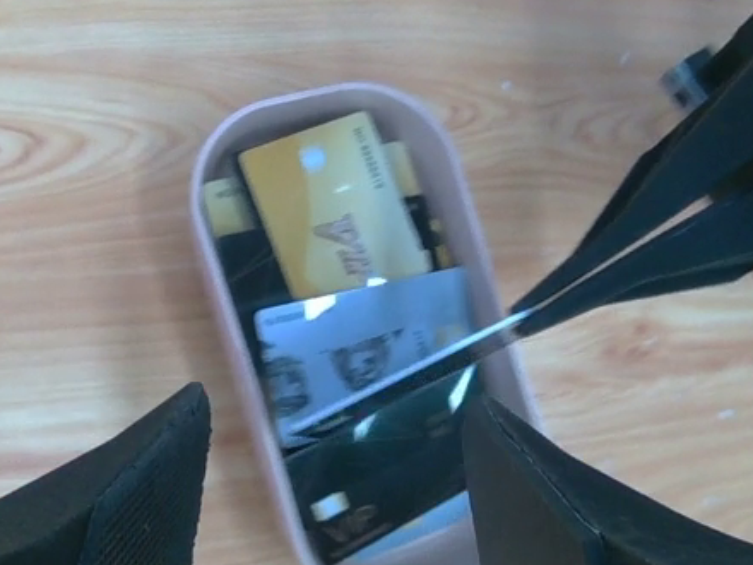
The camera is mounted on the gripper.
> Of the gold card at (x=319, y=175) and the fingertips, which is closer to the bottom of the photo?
the fingertips
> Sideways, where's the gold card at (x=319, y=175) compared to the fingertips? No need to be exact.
1 centimeter left
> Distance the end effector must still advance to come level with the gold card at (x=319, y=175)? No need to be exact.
14 centimeters
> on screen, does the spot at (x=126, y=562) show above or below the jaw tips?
below
